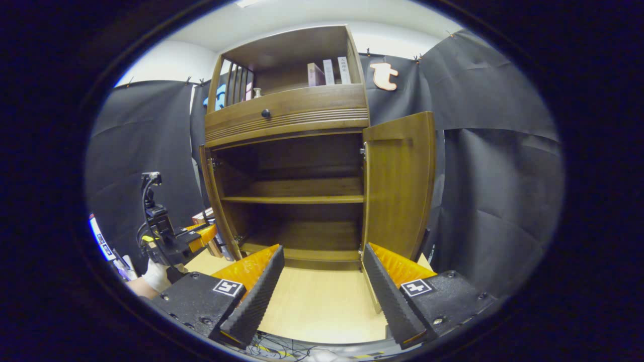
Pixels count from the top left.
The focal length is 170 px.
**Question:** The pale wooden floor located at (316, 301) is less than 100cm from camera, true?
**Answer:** yes

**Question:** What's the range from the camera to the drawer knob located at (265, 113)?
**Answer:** 40.6cm

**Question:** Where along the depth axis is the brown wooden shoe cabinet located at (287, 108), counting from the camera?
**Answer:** 40.5cm

